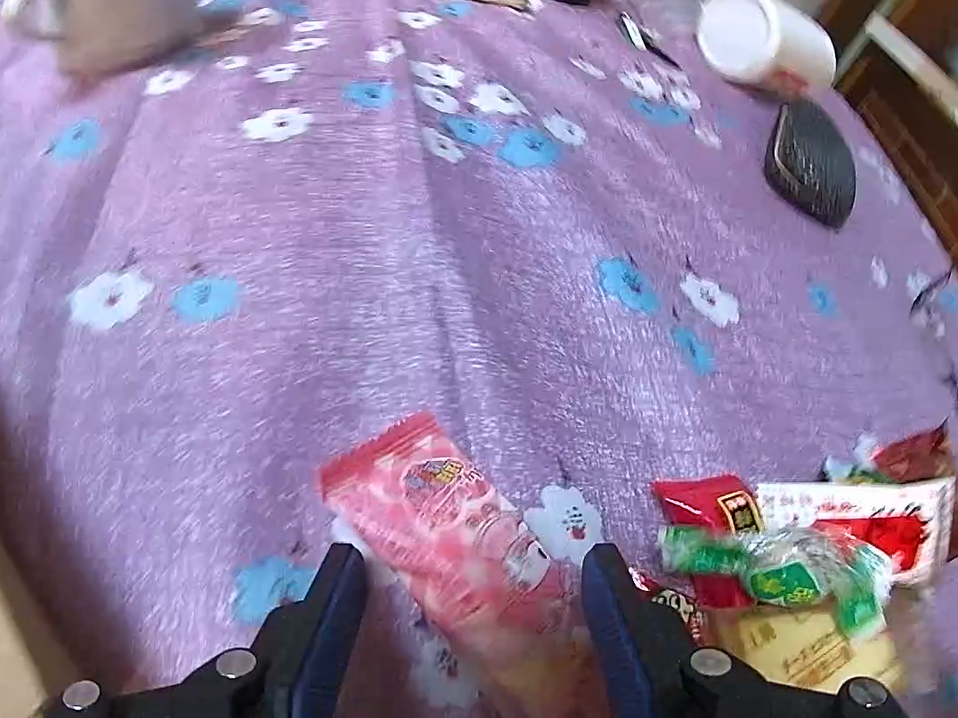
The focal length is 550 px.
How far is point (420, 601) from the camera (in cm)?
12.3
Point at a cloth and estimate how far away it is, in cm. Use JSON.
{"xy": [337, 242], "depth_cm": 16.5}
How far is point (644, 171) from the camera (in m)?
0.235
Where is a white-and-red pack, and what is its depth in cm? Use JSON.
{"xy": [879, 518], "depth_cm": 13.6}
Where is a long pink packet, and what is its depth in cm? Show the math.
Location: (479, 581)
Opposite edges: (444, 637), (545, 553)
Span in the image = √((545 − 444)² + (637 − 553)²) = 131 px
True span ≈ 3.2 cm
Distance from the camera = focal length × true span ÷ span in the image = 550 × 3.2 ÷ 131 = 13.4 cm
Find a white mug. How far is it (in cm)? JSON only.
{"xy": [113, 12], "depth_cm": 14.7}
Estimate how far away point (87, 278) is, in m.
0.137
